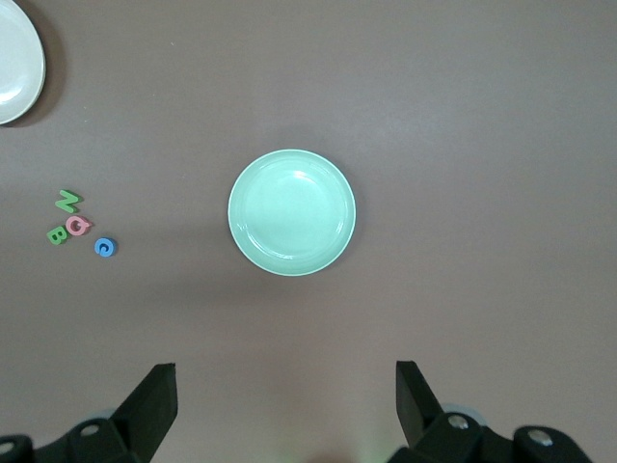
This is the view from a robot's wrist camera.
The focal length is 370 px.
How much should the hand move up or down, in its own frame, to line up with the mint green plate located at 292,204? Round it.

5 cm up

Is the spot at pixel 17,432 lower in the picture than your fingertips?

yes

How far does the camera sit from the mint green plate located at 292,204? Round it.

60 cm

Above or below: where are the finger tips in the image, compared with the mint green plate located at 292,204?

below

